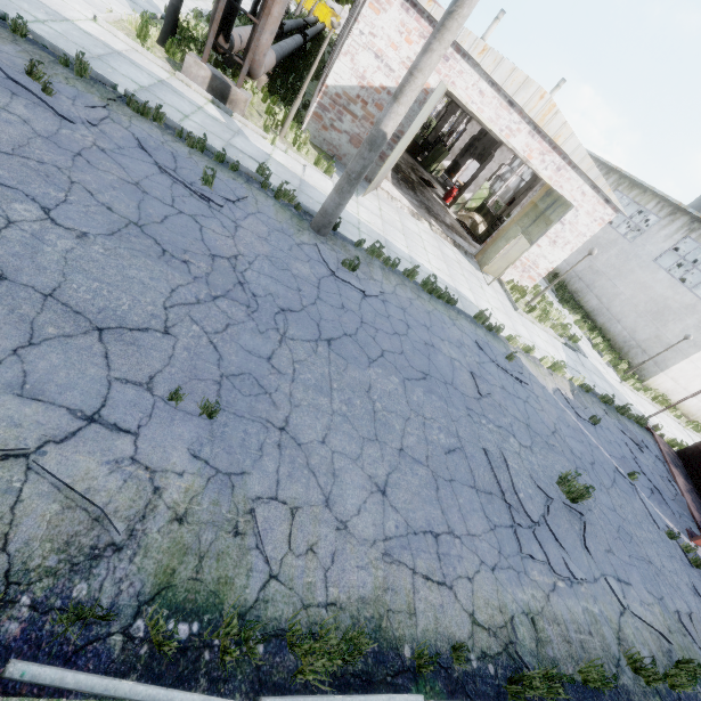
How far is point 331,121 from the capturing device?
1312 centimetres

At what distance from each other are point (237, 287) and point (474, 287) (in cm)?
1045

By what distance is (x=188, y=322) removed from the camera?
188 inches

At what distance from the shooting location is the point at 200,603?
9.73 ft

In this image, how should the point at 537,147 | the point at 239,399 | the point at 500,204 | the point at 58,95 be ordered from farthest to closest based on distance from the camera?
1. the point at 500,204
2. the point at 537,147
3. the point at 58,95
4. the point at 239,399

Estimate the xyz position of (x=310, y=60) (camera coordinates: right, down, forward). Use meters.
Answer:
(-2.90, -21.00, 26.63)

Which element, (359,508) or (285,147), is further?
(285,147)

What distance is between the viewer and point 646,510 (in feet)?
32.2

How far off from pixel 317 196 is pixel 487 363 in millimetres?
6600

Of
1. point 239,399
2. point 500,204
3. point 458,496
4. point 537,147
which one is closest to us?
point 239,399

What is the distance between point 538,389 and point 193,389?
9.99m

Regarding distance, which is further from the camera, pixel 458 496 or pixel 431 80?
pixel 431 80

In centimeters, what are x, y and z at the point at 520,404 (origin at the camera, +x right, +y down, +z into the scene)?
(436, 138, 938)

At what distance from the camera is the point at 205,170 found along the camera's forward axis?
7019 mm

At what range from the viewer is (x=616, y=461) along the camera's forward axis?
35.5ft

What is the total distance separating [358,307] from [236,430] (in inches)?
166

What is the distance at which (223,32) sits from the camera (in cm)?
1000

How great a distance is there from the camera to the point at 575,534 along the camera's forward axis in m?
6.93

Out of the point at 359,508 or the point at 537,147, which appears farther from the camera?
the point at 537,147

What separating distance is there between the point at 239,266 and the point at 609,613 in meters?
8.44

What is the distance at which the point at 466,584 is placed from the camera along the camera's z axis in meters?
4.69

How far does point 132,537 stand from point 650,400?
2394 cm

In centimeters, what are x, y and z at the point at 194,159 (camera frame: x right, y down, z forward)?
(-325, -398, 760)
